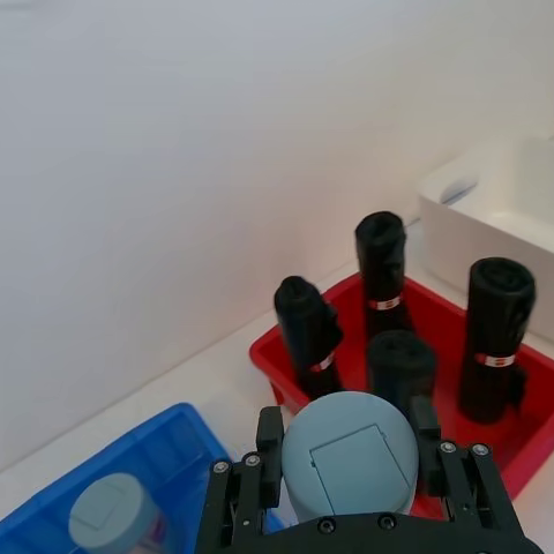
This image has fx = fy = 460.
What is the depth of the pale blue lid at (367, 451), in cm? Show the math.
Physical span ≈ 5.0 cm
Opposite edges: (281, 460), (417, 447)
Span in the image = √((417 − 281)² + (460 − 447)²) = 137 px
Distance = focal length × physical span / span in the image = 460 × 5.0 / 137 = 16.8 cm
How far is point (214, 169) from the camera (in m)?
0.431
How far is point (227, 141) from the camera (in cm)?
42.7
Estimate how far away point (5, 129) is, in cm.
31.5
